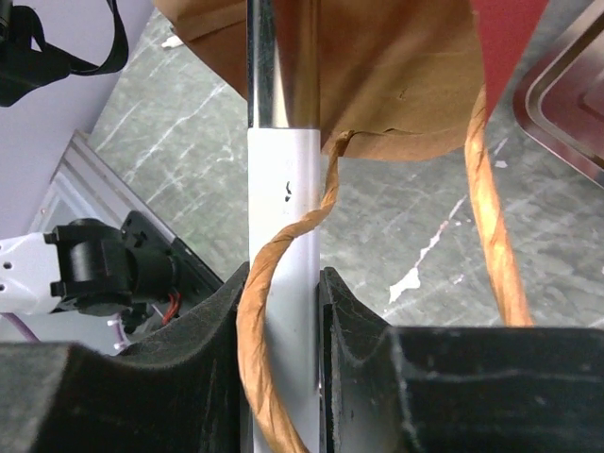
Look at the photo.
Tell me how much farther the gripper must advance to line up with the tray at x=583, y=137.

I'd say 174 millimeters.

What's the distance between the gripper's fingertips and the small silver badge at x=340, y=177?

I don't see the small silver badge anywhere in the frame.

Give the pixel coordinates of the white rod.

x=282, y=189

